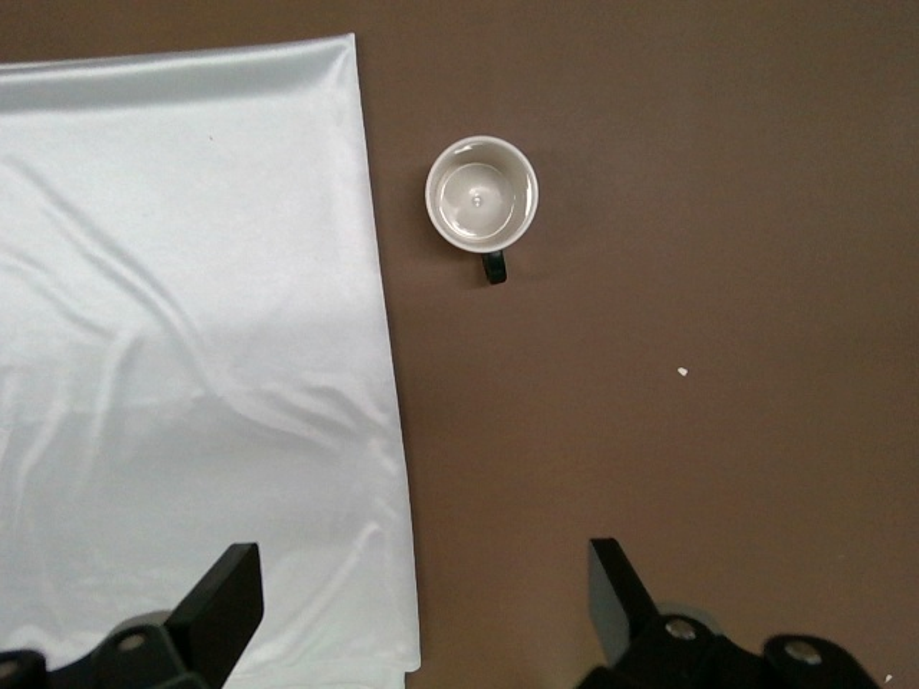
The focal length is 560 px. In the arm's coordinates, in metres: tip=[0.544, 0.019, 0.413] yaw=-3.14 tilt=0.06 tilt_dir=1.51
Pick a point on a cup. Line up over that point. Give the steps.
Cup: at (483, 190)
Spot straight below the gripper: (449, 332)
Offset right in the image ≈ 0.035 m
Offset up in the image ≈ 0.142 m
Image right, in the arm's axes = (cos(yaw), sin(yaw)) = (cos(-3.14), sin(-3.14)) = (-1.000, -0.002)
Image up, in the arm's axes = (-sin(yaw), cos(yaw)) = (0.002, -1.000)
Move = offset right × image right + offset up × image up = 0.035 × (-1.000, -0.002) + 0.142 × (0.002, -1.000) = (-0.035, -0.142) m
Target = tip + move = (0.544, 0.019) + (-0.035, -0.142) = (0.509, -0.123) m
Length of the move = √((-0.035)² + (-0.142)²) = 0.146 m
Lined up before moving (within 0.02 m)? 0.146 ≥ 0.02, so no
